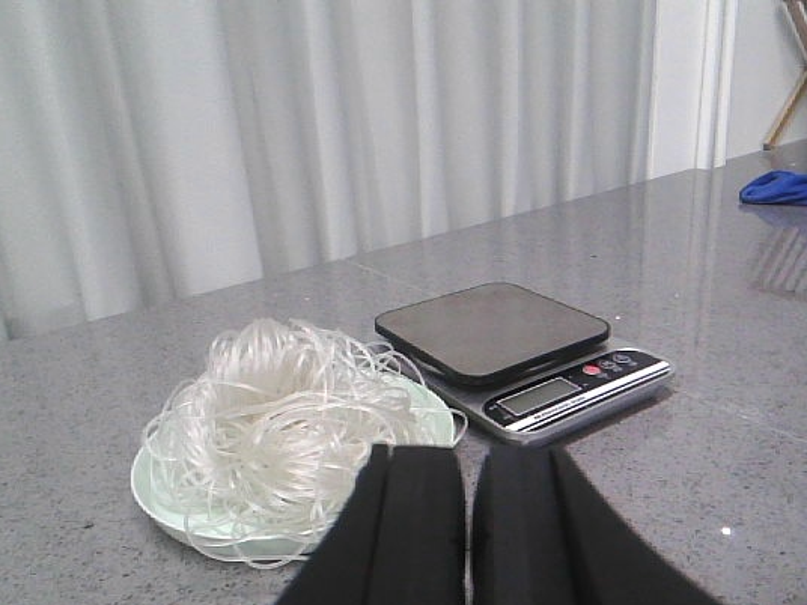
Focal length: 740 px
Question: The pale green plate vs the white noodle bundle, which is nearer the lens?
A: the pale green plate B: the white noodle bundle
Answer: B

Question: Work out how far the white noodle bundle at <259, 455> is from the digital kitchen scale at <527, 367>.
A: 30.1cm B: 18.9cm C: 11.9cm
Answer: B

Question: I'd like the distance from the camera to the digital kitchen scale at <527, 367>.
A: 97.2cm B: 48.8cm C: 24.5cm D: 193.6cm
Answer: B

